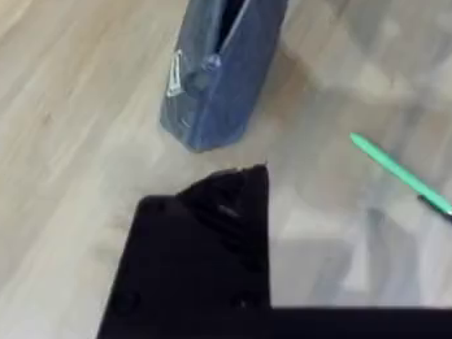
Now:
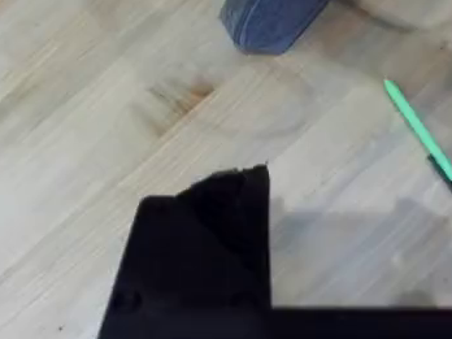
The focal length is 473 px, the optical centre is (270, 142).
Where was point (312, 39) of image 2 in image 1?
[264, 116]
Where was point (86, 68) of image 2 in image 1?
[25, 226]
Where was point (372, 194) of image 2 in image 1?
[380, 254]
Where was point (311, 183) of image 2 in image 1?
[317, 266]
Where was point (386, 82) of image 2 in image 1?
[351, 136]
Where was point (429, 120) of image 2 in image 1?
[405, 160]
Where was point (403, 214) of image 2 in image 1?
[417, 264]
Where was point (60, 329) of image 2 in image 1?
out of view
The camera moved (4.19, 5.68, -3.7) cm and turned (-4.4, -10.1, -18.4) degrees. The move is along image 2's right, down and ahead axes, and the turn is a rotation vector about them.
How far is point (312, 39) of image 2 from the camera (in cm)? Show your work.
Match in image 1: (264, 116)
Lens distortion: small
Without the rotation = (264, 116) rotated by (4.4, 10.1, 18.4) degrees = (362, 92)
Parallax in y = 92 − 39 = 53 px
Pixels from centre = 92 − 142 = -50 px
Depth = (focal length × move down − pixels from centre × move ahead) ÷ parallax = (473 × 5.68 − (-50) × (-3.7)) ÷ 53 = (2686.64 − 185) ÷ 53 = 2501.64 ÷ 53 = 47.2 cm
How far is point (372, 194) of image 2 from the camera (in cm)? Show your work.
Match in image 1: (380, 254)
Lens distortion: small
Without the rotation = (380, 254) rotated by (4.4, 10.1, 18.4) degrees = (431, 265)
Parallax in y = 265 − 194 = 71 px
Pixels from centre = 265 − 142 = 123 px
Depth = (focal length × move down − pixels from centre × move ahead) ÷ parallax = (473 × 5.68 − 123 × (-3.7)) ÷ 71 = (2686.64 − (-455.1)) ÷ 71 = 3141.74 ÷ 71 = 44.2 cm
